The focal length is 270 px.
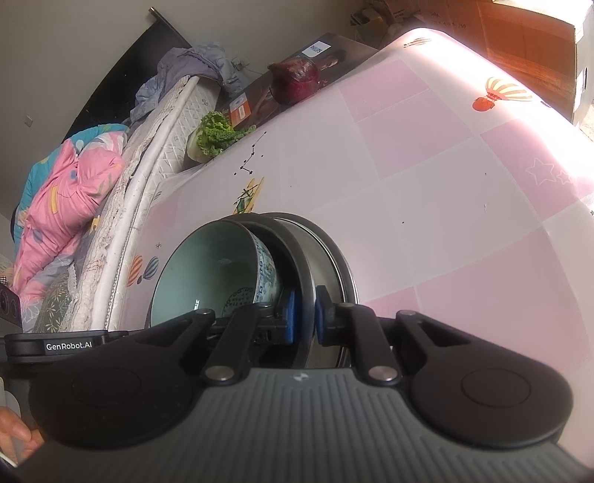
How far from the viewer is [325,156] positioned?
29.4cm

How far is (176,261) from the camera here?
0.20 metres

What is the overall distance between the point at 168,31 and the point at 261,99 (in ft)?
4.17

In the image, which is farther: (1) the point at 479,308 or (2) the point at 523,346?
(1) the point at 479,308

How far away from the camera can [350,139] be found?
0.935 ft

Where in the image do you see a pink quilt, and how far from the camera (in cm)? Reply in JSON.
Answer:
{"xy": [71, 186], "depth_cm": 63.7}

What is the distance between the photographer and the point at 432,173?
207 mm

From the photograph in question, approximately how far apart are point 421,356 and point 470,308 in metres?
0.11

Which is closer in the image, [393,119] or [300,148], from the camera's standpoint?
[393,119]

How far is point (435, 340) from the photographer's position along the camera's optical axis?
7.2 centimetres

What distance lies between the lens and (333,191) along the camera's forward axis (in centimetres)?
25.8

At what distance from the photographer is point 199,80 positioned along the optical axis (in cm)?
122.5

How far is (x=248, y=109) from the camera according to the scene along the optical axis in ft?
2.09

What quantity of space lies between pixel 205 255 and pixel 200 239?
0.041ft

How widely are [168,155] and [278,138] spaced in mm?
648

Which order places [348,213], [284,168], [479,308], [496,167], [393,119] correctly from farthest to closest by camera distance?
[284,168]
[393,119]
[348,213]
[496,167]
[479,308]

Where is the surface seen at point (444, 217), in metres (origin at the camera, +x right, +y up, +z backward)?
(0.105, 0.007, -0.184)

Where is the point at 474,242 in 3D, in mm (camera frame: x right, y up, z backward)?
(117, -11, -161)

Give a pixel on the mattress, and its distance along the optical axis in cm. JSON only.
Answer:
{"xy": [149, 156], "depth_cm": 73.9}
